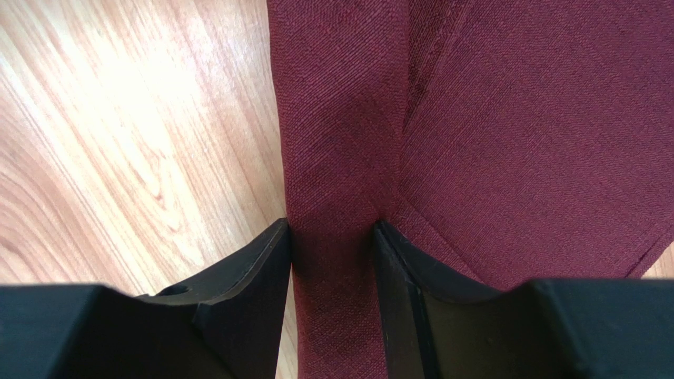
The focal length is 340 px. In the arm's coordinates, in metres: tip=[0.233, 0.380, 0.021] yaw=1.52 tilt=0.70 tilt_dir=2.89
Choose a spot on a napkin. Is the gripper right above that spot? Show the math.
Napkin: pixel (514, 118)
Spot straight below the gripper: (331, 227)
Error right in the image ≈ 0.085 m
Error up in the image ≈ 0.047 m
Image right, in the arm's axes = (cos(yaw), sin(yaw)) = (cos(1.52), sin(1.52)) = (0.051, 0.999)
Image up, in the arm's axes = (-sin(yaw), cos(yaw)) = (-0.999, 0.051)
Move = error right × image right + error up × image up = 0.085 × (0.051, 0.999) + 0.047 × (-0.999, 0.051) = (-0.043, 0.087) m
Target = tip + move = (0.233, 0.380) + (-0.043, 0.087) = (0.190, 0.467) m
Length of the move = √((-0.043)² + 0.087²) = 0.097 m
Lined up (within 0.02 m)? 0.097 ≥ 0.02, so no
